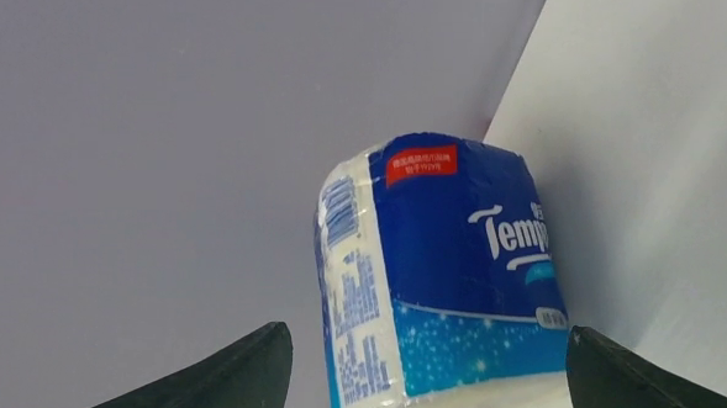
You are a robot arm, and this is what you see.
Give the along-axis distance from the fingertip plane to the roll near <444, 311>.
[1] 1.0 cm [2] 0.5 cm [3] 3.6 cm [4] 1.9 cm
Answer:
3
